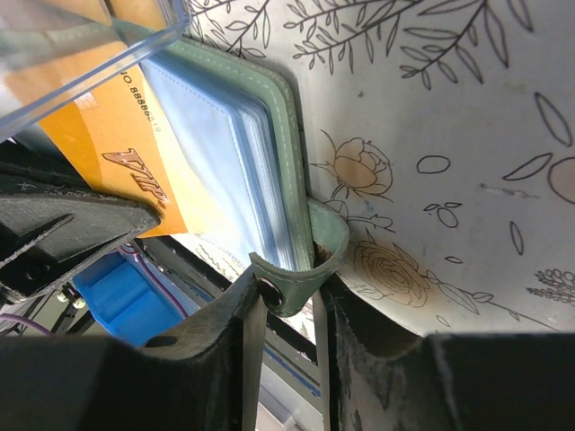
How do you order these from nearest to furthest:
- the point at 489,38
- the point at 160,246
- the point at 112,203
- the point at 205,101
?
the point at 489,38, the point at 205,101, the point at 112,203, the point at 160,246

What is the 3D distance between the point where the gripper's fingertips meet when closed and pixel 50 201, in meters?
0.105

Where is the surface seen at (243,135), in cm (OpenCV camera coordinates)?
(-1.2, -2.2, 10.8)

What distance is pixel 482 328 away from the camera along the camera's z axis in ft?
0.336

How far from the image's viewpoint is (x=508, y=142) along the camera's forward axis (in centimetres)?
6.4

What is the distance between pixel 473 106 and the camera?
6.5cm

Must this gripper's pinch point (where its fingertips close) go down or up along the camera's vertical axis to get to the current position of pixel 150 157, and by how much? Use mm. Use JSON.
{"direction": "up", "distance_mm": 43}

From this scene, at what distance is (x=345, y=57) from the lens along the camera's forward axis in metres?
0.077

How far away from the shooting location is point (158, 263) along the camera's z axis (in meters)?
0.467

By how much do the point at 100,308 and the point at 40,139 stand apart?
0.688 m

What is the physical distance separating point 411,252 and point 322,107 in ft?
0.147

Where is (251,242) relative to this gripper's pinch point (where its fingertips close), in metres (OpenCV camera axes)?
(-0.015, -0.009, 0.004)

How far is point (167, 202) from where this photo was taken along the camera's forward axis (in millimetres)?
171

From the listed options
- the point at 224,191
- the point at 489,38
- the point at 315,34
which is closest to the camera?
the point at 489,38

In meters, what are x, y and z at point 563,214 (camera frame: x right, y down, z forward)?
(0.047, 0.000, 0.065)

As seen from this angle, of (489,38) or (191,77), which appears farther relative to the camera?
(191,77)

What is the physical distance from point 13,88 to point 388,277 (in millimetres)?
110

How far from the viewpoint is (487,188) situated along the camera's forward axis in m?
0.073

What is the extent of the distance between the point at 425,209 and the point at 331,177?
2.8 centimetres

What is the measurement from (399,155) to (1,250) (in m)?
0.184

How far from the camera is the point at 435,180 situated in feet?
0.267

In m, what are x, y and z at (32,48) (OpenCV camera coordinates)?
(-0.061, -0.040, 0.093)

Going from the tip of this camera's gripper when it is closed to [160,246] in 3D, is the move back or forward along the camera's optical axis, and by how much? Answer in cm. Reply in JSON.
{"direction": "forward", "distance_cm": 24.7}

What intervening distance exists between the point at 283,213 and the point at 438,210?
54 mm

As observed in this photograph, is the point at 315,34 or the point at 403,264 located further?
the point at 403,264

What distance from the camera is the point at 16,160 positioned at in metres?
0.170

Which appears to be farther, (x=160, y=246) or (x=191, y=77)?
(x=160, y=246)
